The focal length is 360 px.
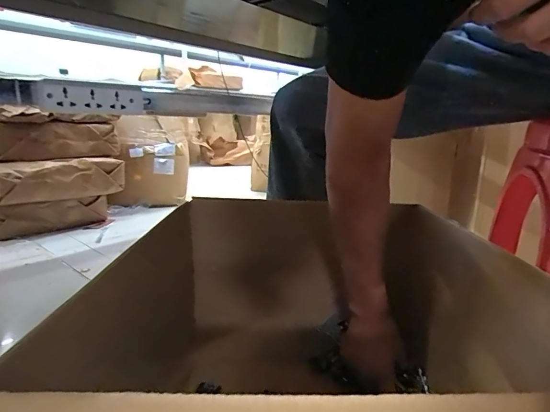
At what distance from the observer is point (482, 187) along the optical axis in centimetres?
90.6

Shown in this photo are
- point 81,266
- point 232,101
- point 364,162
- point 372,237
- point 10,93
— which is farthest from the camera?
point 81,266

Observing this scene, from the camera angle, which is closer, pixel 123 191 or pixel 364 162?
pixel 364 162

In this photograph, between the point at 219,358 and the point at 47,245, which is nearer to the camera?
the point at 219,358

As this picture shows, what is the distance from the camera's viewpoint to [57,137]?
1491 millimetres

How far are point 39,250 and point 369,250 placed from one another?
4.233ft

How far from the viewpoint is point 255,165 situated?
231.5 centimetres

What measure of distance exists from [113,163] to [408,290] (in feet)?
4.630

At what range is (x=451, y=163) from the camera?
1.099 meters

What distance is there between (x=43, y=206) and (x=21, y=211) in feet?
0.252

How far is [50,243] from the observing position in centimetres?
138.8

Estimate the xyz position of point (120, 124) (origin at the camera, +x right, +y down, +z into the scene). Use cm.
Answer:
(-70.0, -36.7, 163.1)

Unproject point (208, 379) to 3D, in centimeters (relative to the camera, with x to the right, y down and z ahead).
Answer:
(-11.2, 29.4, 61.1)

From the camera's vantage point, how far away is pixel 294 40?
1541 millimetres

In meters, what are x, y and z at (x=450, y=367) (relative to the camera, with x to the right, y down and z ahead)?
(0.265, 0.244, 0.546)

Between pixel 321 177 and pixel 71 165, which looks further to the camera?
pixel 71 165

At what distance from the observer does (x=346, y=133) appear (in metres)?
0.368

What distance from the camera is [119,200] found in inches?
67.28

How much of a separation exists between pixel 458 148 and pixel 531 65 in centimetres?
74.6

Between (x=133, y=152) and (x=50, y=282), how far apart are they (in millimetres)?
838

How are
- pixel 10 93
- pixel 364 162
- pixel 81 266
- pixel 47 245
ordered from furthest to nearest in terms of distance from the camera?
pixel 47 245 > pixel 81 266 > pixel 10 93 > pixel 364 162

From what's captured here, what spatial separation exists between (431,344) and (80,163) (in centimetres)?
142.6

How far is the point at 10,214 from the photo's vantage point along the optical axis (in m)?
1.394
